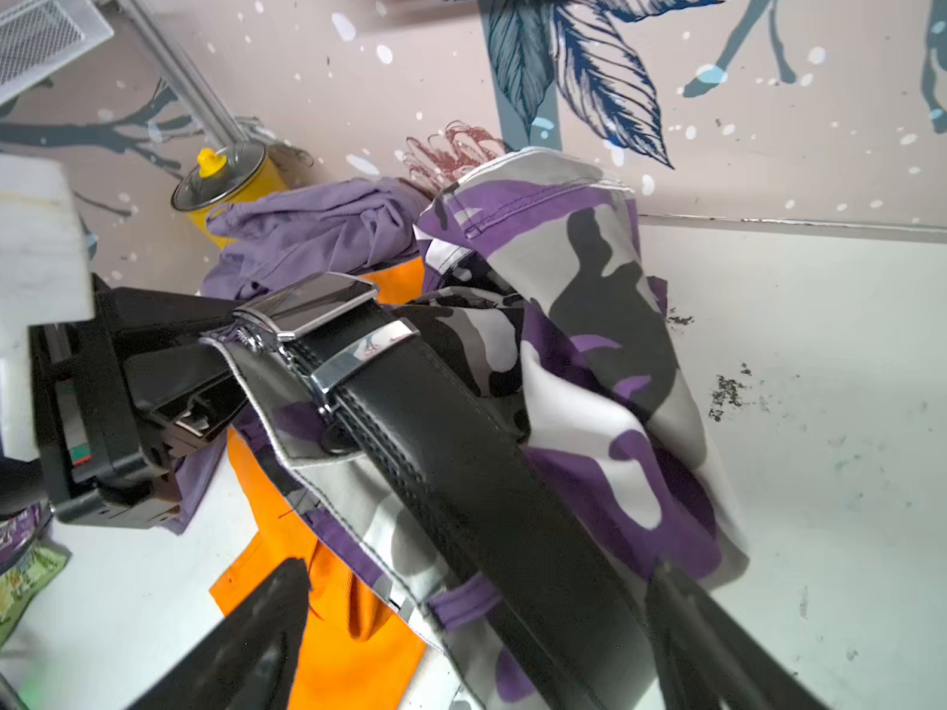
**What is the current distance between the fingertips and the black belt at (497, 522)?**
About 35 mm.

